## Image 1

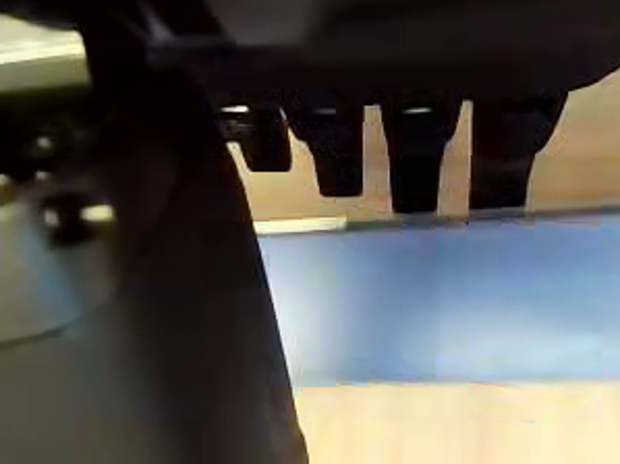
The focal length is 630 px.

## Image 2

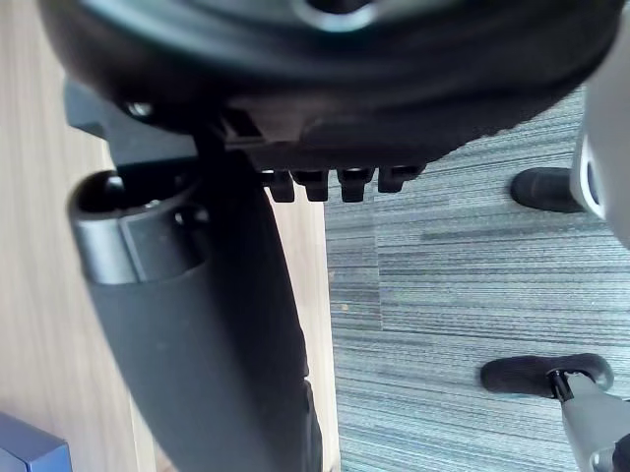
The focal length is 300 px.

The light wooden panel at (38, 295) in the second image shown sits 30.0 centimetres from the camera.
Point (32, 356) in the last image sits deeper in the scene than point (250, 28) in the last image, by 27.6 centimetres.
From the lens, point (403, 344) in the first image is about 9.8 centimetres away.
